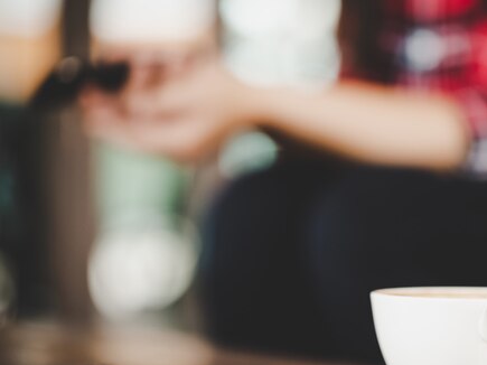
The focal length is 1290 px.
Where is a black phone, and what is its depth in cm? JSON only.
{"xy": [76, 81], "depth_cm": 110.4}
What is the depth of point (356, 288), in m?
1.08
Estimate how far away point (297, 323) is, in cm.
127.8
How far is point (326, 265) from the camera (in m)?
1.11
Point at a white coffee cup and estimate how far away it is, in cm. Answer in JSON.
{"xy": [469, 347], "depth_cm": 69.0}
